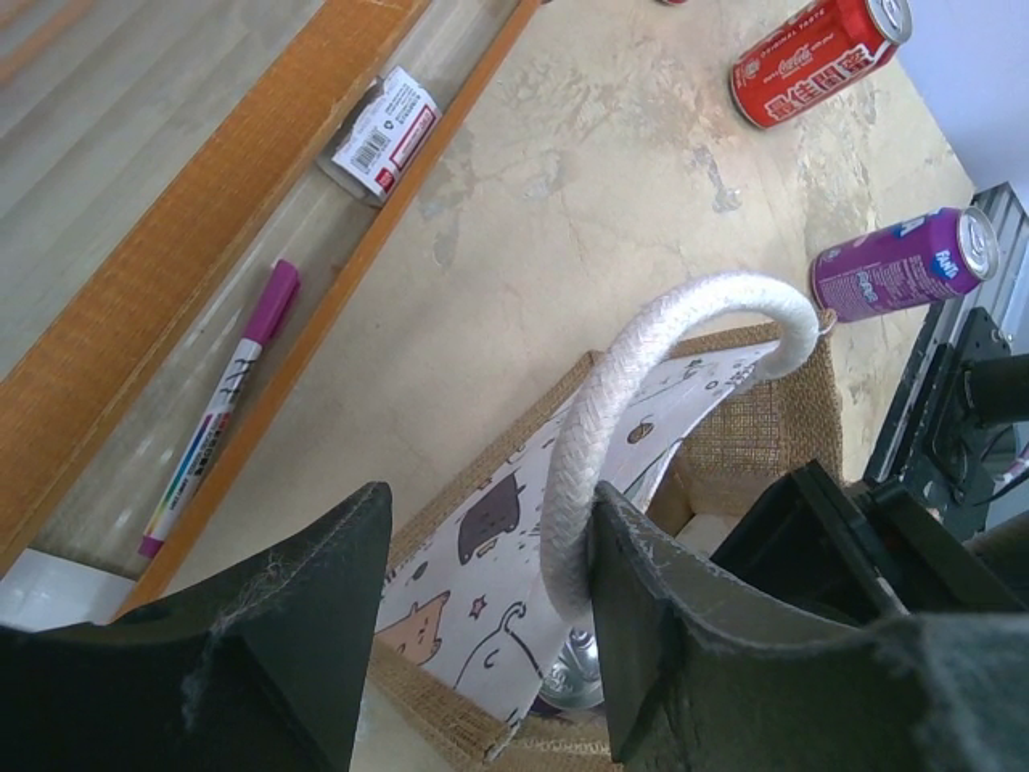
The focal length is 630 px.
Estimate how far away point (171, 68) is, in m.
0.293
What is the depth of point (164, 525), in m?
0.255
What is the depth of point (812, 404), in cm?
26.5
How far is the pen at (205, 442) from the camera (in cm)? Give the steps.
Physical span ≈ 14.0 cm
Edges: (149, 556), (292, 266)
Apparent span = √((292 - 149)² + (556 - 266)²) = 323 px
Distance = focal length · physical span / apparent span = 630 · 14.0 / 323 = 27.3 cm
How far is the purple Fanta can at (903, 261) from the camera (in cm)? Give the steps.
Physical span ≈ 6.1 cm
Edges: (892, 227), (918, 305)
Apparent span = √((918 - 892)² + (305 - 227)²) = 82 px
Distance = focal length · physical span / apparent span = 630 · 6.1 / 82 = 46.9 cm
